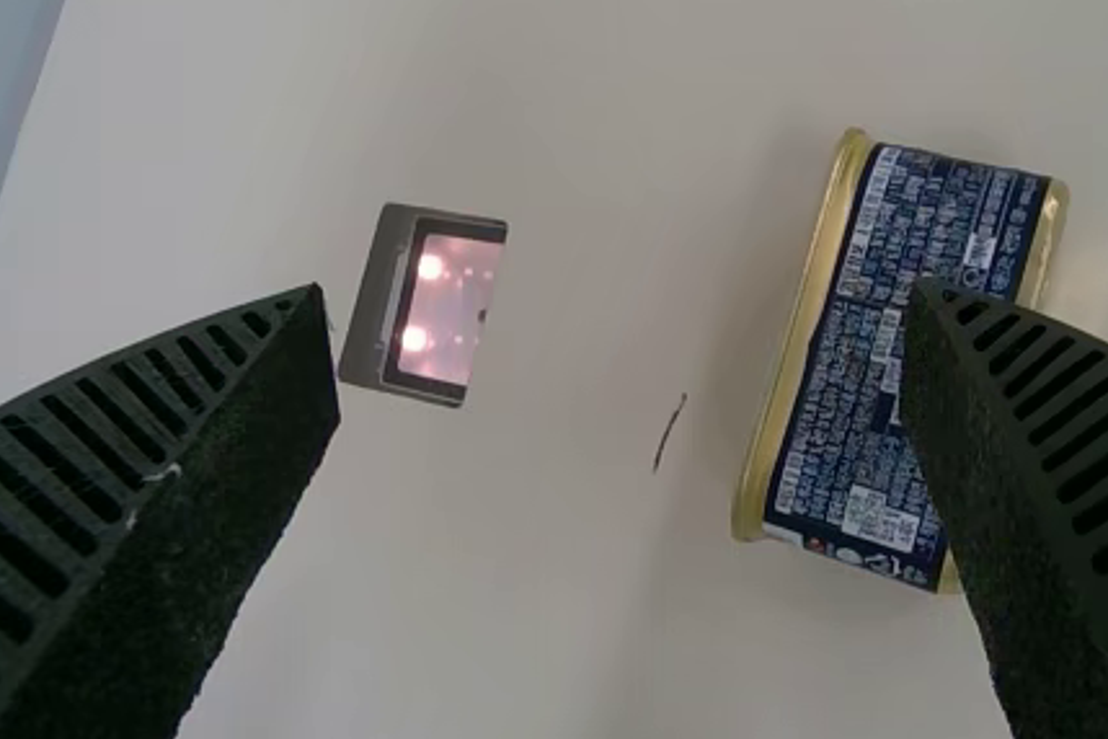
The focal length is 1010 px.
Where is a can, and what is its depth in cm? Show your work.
Location: (830, 484)
Opposite edges: (841, 560), (957, 158)
Span in the image = sqrt((957 - 841)**2 + (560 - 158)**2) = 418 px
Actual span ~ 8.7 cm
Depth = focal length * actual span / span in the image = 1010 * 8.7 / 418 = 21.0 cm
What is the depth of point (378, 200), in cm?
35.2
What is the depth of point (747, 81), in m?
0.311
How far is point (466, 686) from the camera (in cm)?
30.1
